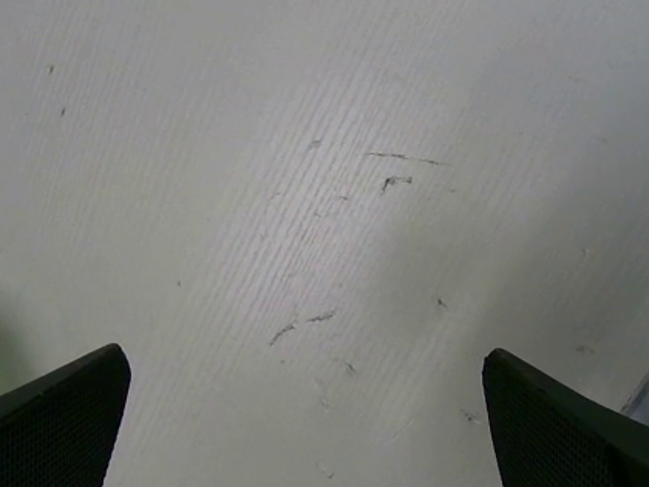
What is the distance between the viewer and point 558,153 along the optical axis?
0.771 ft

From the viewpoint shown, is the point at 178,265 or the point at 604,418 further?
the point at 178,265

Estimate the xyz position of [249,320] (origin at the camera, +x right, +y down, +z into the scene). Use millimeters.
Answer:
(-35, 37, 284)

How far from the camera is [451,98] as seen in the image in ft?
0.811

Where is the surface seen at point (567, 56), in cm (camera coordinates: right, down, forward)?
(9.2, -7.0, 23.2)

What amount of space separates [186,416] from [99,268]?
88 millimetres

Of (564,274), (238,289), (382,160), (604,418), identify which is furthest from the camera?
(238,289)

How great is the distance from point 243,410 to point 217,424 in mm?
17

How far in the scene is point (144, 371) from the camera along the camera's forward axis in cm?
30.5

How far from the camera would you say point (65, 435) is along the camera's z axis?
0.375 ft

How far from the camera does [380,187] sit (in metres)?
0.259

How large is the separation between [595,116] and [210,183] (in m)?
0.166

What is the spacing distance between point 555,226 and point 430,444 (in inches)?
4.19

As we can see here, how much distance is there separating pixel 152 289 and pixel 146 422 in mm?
70

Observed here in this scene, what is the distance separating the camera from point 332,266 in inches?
10.56

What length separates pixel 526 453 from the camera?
11.4 cm

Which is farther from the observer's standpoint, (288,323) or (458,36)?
(288,323)

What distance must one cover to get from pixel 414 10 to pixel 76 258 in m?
0.204

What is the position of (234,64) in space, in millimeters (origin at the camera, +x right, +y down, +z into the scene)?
(-40, -80, 278)

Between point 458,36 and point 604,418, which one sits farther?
point 458,36

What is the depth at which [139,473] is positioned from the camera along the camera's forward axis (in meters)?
0.311

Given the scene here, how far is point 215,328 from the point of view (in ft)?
0.951

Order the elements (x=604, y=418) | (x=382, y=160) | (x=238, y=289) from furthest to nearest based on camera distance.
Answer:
(x=238, y=289), (x=382, y=160), (x=604, y=418)
